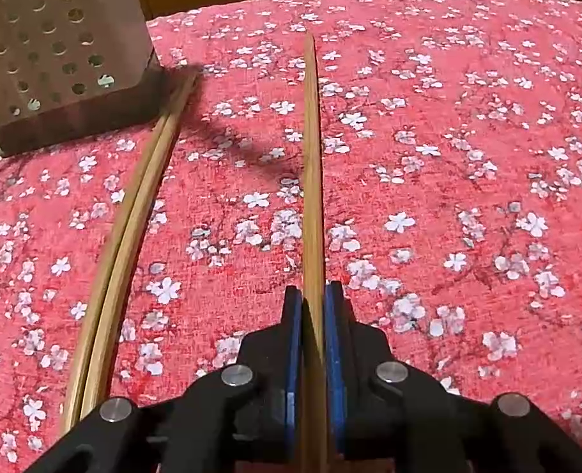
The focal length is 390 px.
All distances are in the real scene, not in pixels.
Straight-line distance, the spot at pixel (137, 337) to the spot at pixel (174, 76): 17.5 cm.
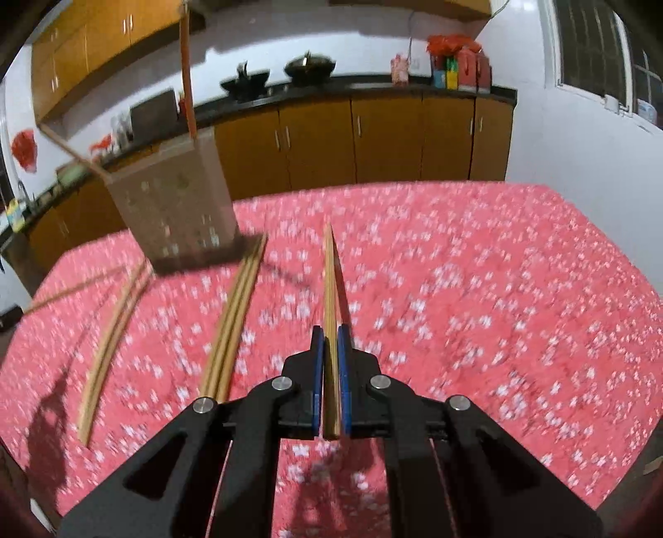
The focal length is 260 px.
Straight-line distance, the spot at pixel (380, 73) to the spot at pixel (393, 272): 191.3 cm.
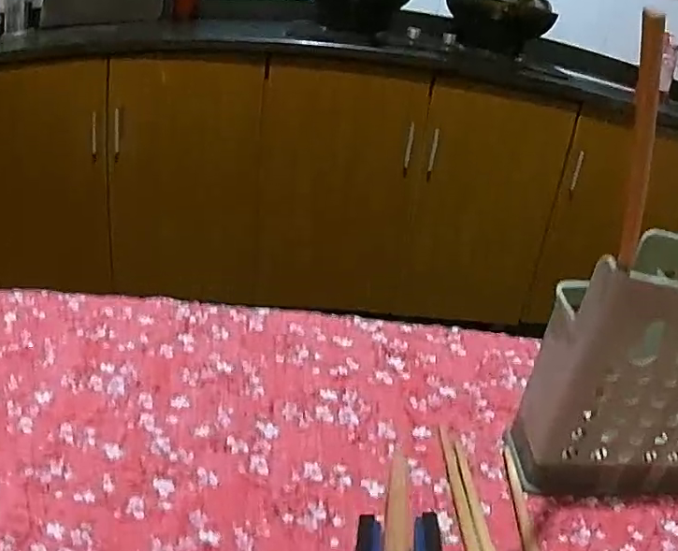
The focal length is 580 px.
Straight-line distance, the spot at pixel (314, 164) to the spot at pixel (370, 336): 102.2 cm.
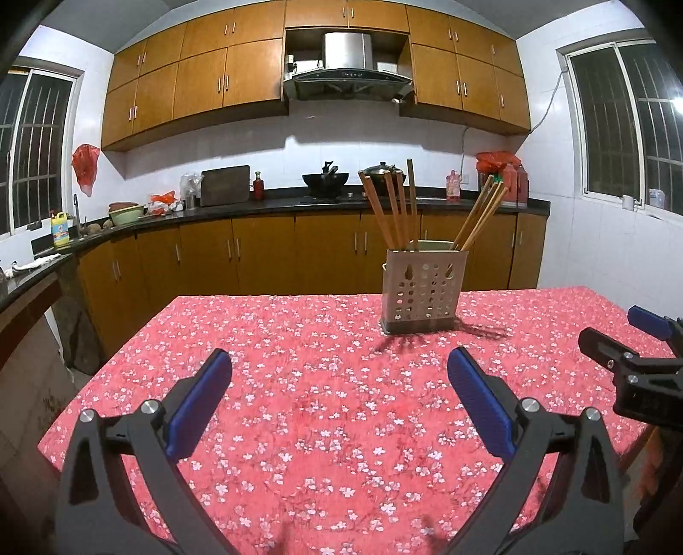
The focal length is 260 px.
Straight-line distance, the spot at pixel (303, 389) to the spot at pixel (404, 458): 15.0 cm.
